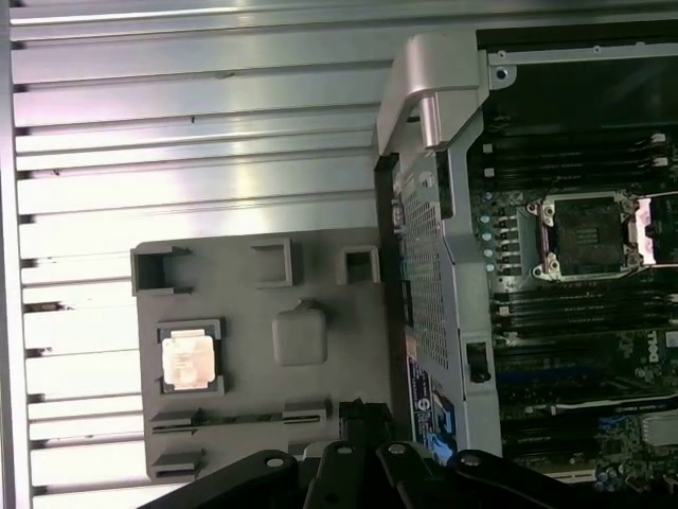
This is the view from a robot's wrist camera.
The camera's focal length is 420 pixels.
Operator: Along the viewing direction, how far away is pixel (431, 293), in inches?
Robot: around 10.2in
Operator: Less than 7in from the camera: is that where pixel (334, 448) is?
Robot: yes
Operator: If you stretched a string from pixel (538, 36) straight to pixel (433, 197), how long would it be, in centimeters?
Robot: around 9.6cm
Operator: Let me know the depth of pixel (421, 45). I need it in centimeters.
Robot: around 21.2cm
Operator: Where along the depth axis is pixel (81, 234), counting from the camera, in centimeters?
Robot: around 37.1cm
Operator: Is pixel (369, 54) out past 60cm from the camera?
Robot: no
